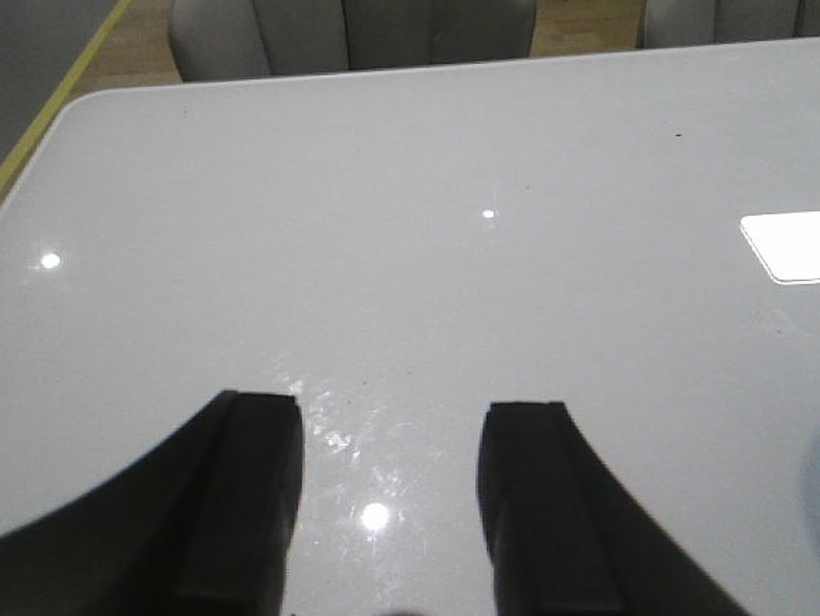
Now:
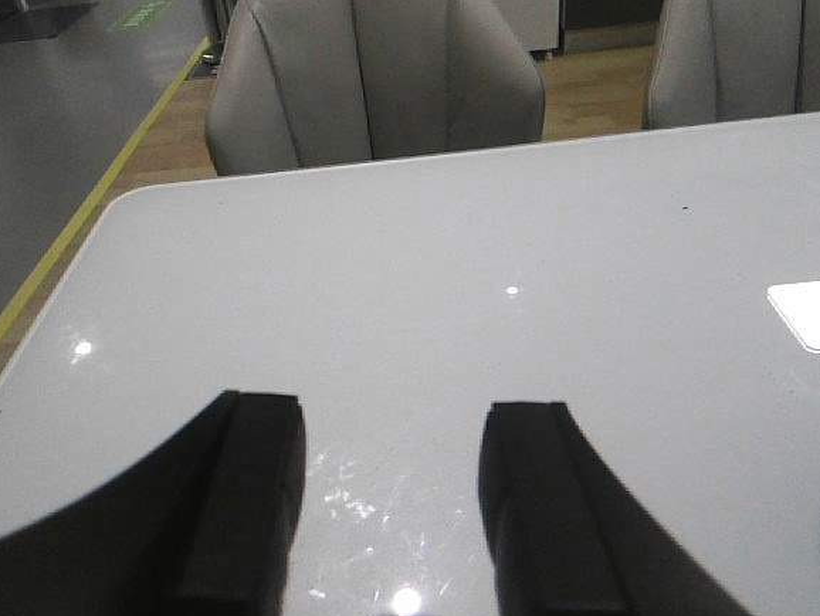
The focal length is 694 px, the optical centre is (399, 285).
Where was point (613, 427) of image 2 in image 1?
[594, 365]
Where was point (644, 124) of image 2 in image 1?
[639, 42]
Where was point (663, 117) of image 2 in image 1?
[659, 35]
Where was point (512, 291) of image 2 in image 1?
[495, 219]
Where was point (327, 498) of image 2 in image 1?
hidden
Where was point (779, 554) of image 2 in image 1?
[758, 498]
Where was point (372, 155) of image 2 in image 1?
[349, 65]
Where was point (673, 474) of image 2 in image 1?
[653, 414]
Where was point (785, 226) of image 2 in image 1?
[780, 157]
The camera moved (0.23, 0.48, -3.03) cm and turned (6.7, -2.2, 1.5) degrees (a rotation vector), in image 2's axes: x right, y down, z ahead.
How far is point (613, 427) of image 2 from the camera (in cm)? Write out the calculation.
In image 1: (594, 365)
Lens distortion: small
With the camera's turn undone = (594, 365) rotated by (-6.7, 2.2, -1.5) degrees = (631, 444)
Disparity in x = 631 − 613 = 18 px
Pixels from centre = 631 − 399 = 232 px
Depth = (focal length × move right − pixels from centre × move ahead) / disparity = (694 × 0.23 − 232 × (-3.03)) / 18 = (159.62 − (-702.96)) / 18 = 862.58 / 18 = 47.9 cm
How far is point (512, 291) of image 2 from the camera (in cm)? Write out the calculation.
In image 1: (495, 219)
Lens distortion: small
With the camera's turn undone = (495, 219) rotated by (-6.7, 2.2, -1.5) degrees = (521, 297)
Disparity in x = 521 − 512 = 9 px, too small to triangulate
Depth ≈ 60.4 cm
